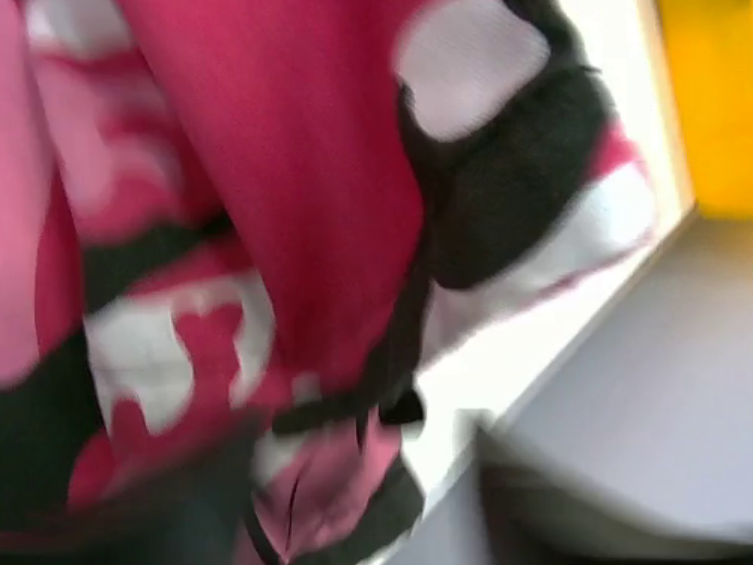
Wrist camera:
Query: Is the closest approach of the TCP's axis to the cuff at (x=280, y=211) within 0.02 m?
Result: No.
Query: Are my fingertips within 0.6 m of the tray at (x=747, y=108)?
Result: Yes.
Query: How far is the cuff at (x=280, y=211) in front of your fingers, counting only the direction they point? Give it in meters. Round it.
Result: 0.04 m or so.
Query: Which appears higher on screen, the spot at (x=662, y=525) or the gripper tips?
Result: The gripper tips are higher in the camera image.
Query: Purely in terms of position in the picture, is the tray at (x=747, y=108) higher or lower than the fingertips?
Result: The tray at (x=747, y=108) is higher in the picture.
